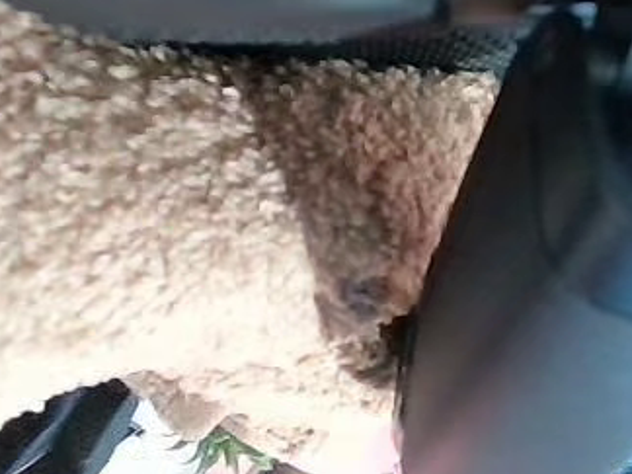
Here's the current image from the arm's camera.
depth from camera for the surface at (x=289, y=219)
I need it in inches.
2.9 inches
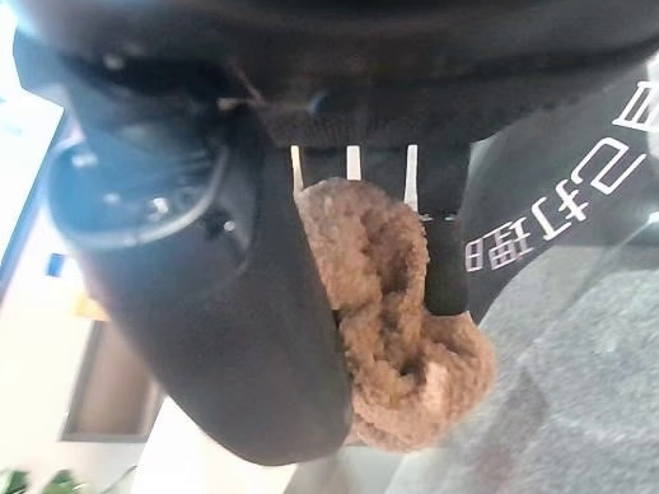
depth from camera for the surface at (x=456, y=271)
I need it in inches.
4.2 inches
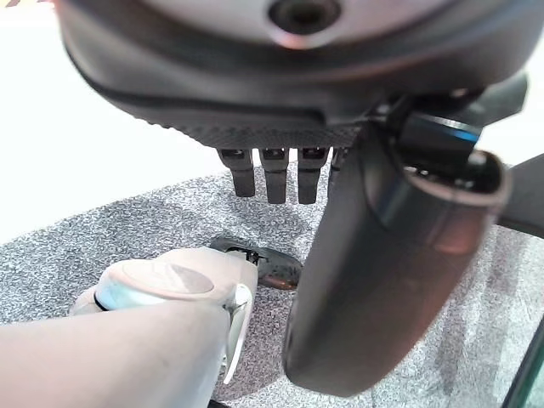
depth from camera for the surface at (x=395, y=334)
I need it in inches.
2.8 inches
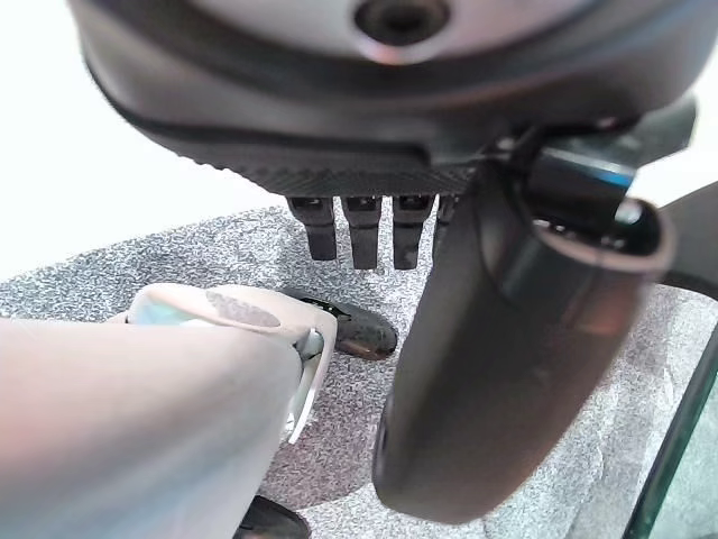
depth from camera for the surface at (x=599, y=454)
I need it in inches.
21.7 inches
